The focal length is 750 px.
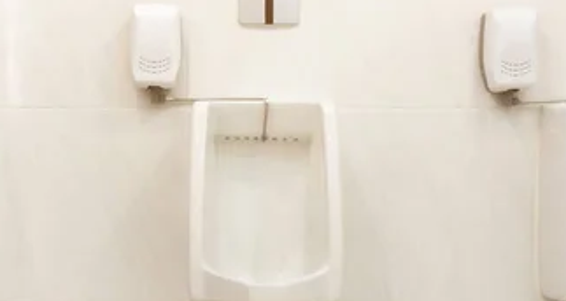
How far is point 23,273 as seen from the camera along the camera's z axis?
1513 mm

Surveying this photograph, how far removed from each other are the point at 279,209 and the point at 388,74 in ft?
1.18

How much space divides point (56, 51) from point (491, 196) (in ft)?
3.10

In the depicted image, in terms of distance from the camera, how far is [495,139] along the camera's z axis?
156cm

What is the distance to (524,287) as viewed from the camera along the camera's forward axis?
1557 millimetres

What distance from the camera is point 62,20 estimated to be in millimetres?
1534

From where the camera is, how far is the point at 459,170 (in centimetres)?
156

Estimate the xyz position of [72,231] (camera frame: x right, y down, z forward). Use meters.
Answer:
(-0.43, 0.17, 1.52)

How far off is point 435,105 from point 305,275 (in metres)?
0.45

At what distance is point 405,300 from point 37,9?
97 cm

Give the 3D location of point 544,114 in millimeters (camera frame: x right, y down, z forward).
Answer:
(535, -72, 1559)

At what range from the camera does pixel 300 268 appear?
4.81 ft

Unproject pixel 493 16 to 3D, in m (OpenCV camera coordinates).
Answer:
(0.42, -0.26, 1.52)

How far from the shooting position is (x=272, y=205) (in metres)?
1.48

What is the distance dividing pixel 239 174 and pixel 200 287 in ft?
0.88

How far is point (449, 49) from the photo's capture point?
5.14 feet

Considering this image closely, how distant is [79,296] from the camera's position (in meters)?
1.51

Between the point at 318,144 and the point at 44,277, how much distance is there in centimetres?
63
